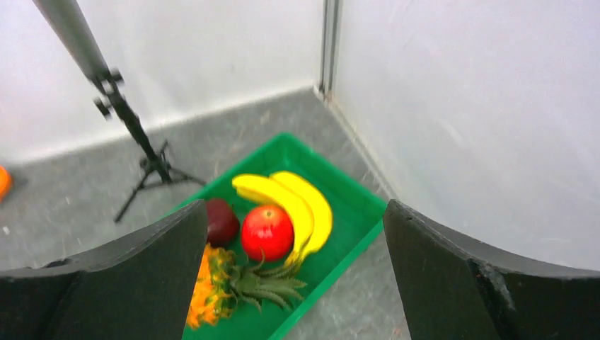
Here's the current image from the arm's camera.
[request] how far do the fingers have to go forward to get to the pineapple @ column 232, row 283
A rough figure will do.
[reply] Approximately 2 in.
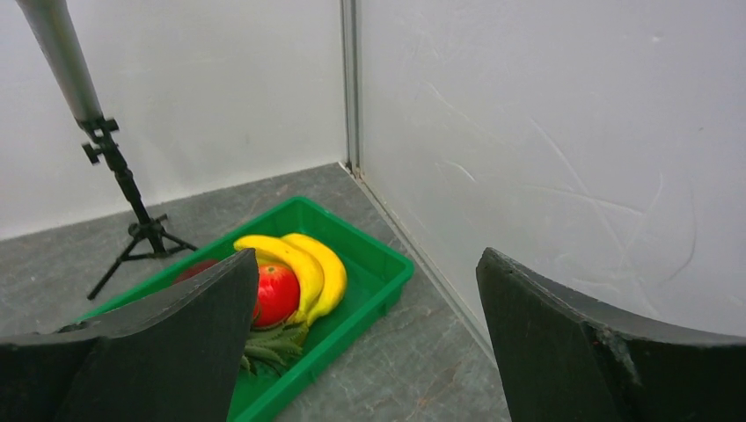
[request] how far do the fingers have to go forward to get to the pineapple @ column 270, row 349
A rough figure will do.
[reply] Approximately 2 in.
